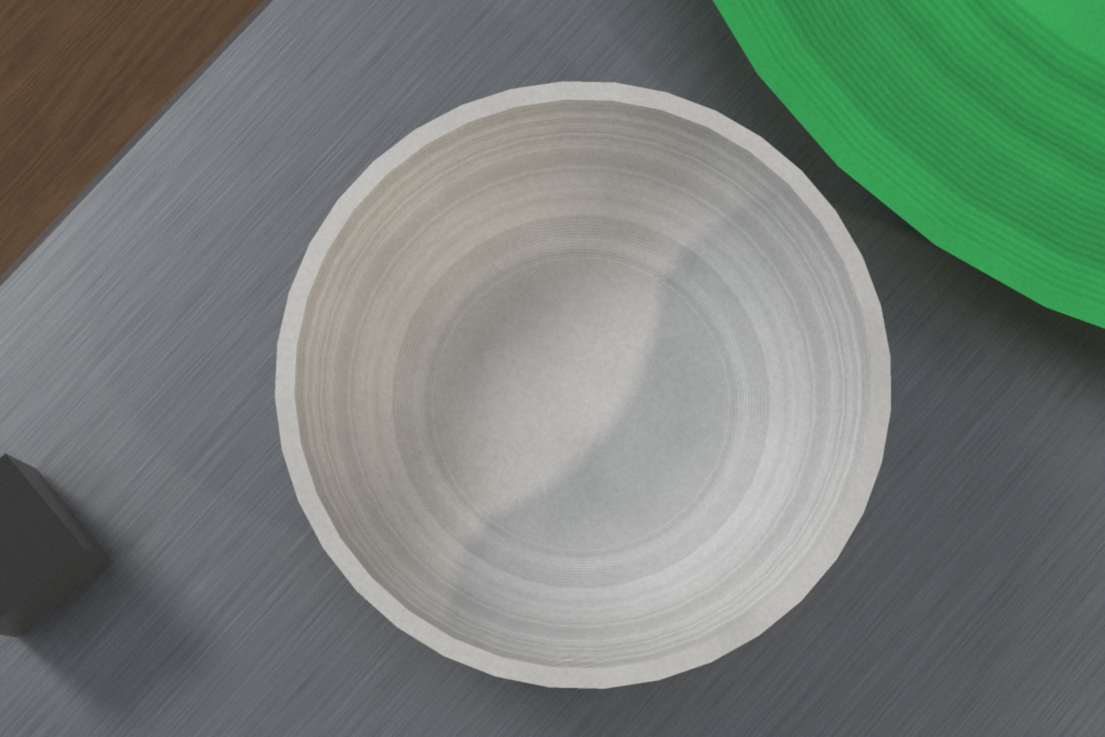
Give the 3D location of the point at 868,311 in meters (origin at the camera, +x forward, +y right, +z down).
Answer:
(0.314, 0.049, -0.009)

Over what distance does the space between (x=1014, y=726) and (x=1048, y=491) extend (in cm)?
3.9

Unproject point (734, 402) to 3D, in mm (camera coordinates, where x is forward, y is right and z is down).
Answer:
(336, 30, 6)

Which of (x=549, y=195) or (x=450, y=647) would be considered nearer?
(x=450, y=647)

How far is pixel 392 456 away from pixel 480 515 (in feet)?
0.057

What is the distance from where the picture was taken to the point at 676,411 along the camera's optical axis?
1.102ft

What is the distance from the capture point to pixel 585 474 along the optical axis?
13.15 inches

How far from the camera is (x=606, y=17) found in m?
0.352

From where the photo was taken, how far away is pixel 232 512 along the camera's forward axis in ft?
1.105

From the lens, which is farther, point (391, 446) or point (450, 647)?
point (391, 446)

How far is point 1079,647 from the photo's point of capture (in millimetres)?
333

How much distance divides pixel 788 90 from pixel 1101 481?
8.4 centimetres

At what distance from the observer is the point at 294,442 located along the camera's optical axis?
31.0cm

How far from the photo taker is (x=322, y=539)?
307mm

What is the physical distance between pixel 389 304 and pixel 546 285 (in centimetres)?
2.7

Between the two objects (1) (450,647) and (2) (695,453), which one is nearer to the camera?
(1) (450,647)

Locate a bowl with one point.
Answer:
(583, 385)

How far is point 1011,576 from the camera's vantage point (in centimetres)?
33.5
